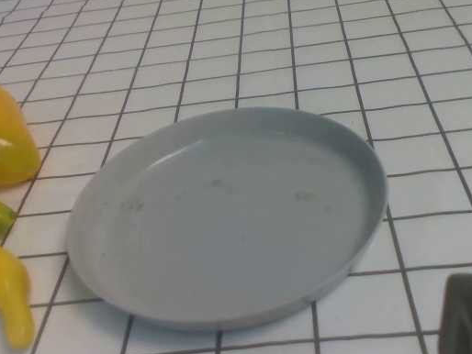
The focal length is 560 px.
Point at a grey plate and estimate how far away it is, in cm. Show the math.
Location: (231, 212)
Opposite edges: (66, 243), (388, 197)
Size in pixels = √((388 − 66)² + (243 − 197)²) = 325 px
Real size ≈ 19.7 cm
Distance = focal length × real size / size in pixels = 560 × 19.7 / 325 = 33.9 cm
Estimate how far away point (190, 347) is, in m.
0.298
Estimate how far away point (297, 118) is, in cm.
41.9
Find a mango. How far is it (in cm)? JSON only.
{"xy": [1, 138], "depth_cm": 40.9}
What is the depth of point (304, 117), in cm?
41.7
